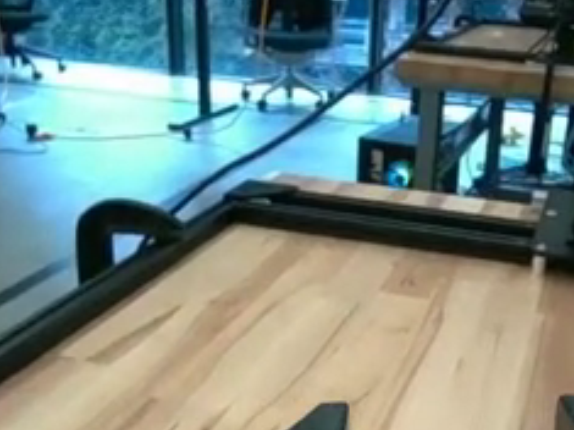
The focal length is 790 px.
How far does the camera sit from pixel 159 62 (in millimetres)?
5368

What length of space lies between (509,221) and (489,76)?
53.76 inches

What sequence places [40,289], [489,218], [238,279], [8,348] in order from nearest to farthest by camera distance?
[8,348] < [238,279] < [489,218] < [40,289]

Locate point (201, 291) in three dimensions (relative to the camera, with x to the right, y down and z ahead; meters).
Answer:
(-0.069, 0.065, 0.665)

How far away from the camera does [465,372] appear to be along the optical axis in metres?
0.541

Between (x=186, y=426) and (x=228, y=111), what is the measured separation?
463.6 cm

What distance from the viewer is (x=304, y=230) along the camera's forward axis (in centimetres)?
81.2

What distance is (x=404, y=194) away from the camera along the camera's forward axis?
900 millimetres

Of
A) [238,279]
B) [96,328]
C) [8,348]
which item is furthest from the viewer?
[238,279]

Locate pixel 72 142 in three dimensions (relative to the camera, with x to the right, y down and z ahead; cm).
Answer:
(-114.1, -37.4, 447.5)

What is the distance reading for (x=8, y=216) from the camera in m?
3.394

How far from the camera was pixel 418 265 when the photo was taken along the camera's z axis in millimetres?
733

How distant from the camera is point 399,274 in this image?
70.7 cm

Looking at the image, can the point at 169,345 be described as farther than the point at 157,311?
No

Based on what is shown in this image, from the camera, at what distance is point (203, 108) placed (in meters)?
4.896

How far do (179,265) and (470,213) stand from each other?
312mm

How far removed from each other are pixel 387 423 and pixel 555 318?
21.7cm

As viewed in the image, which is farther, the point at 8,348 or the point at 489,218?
the point at 489,218

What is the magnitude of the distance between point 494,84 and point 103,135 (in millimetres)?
2966

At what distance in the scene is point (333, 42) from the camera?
4808 mm

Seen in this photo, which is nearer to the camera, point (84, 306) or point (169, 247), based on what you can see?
point (84, 306)

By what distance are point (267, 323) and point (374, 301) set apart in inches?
3.86

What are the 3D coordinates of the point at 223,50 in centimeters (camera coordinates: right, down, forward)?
(-37.4, -100.4, 508.9)
